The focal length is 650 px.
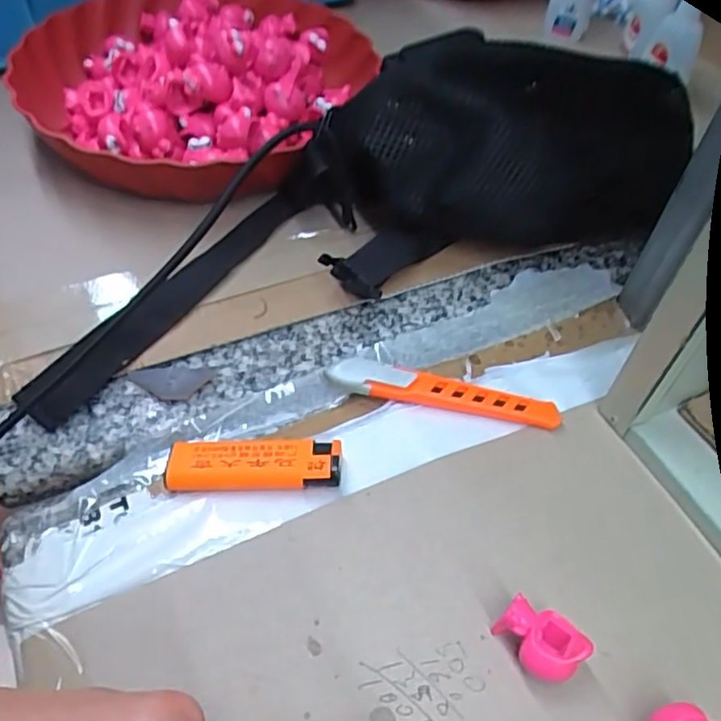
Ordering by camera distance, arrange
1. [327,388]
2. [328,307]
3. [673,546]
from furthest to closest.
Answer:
1. [328,307]
2. [327,388]
3. [673,546]

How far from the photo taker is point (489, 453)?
12.66 inches

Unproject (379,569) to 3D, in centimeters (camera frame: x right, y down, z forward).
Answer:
(0.8, 9.1, 28.3)

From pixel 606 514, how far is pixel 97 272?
30.6 cm

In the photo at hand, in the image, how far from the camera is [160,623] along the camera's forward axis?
10.45 inches

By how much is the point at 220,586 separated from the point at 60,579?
0.225 ft

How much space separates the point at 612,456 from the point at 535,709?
13.0 cm

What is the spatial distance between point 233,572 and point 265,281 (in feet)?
0.57

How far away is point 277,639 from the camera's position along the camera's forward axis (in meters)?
0.26

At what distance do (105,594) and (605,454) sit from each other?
24.3 centimetres

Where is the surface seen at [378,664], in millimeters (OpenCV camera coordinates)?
(7, 121, 260)

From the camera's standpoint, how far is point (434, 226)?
0.38 metres

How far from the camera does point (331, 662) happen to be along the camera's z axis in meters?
0.26

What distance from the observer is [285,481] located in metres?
0.30

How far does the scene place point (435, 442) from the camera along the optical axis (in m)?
0.32

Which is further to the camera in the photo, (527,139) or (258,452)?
(527,139)

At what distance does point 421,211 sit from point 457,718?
0.25m

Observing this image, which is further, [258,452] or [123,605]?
[258,452]

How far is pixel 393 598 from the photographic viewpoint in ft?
0.91

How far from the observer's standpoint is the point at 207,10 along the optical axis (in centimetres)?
47.9

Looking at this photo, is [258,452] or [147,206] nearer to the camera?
[258,452]

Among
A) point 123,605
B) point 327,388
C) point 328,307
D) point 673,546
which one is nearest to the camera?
point 123,605

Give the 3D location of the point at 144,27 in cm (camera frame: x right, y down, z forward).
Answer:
(-17.0, -26.3, 51.4)
